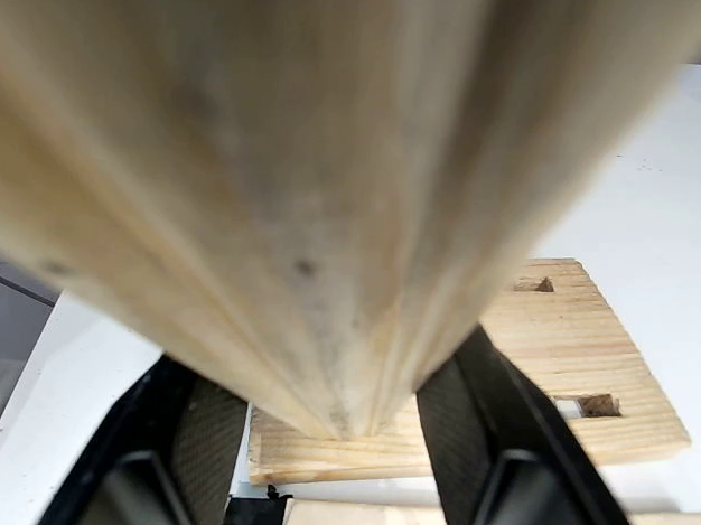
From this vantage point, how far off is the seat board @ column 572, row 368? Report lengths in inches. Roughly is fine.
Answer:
Maybe 7 in.
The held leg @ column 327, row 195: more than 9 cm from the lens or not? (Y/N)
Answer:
N.
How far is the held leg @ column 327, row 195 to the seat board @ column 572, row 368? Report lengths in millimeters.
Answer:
Looks like 186 mm.
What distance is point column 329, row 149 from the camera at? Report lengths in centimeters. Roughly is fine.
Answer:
Roughly 4 cm from the viewpoint.
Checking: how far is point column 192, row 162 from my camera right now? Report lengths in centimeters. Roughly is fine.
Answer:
It's roughly 4 cm from the lens.
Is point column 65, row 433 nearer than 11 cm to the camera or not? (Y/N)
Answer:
N.
